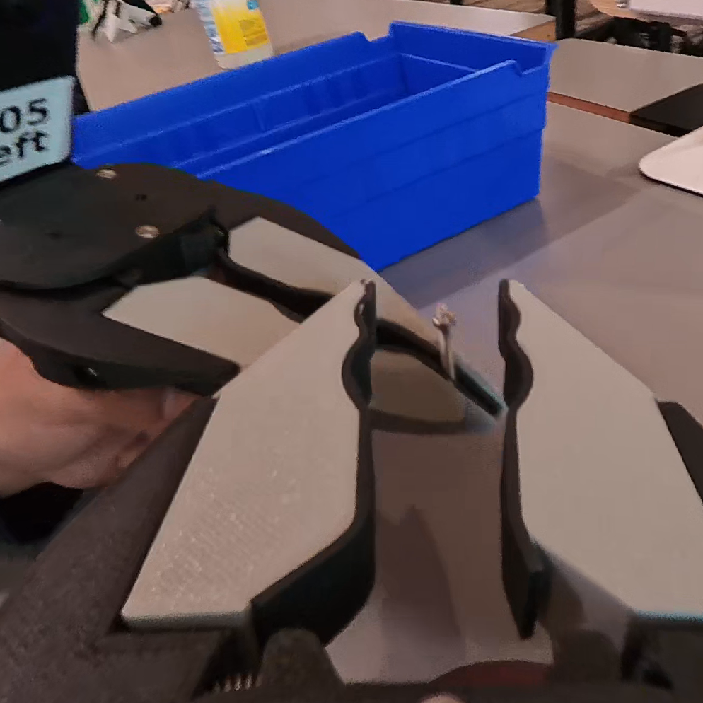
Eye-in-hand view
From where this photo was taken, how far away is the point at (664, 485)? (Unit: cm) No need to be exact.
7cm
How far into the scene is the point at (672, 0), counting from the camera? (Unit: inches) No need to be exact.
11in
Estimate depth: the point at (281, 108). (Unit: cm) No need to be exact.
49cm
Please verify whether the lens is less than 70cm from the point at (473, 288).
Yes
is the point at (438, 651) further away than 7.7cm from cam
Yes
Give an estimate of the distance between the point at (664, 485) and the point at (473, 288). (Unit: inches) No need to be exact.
11in
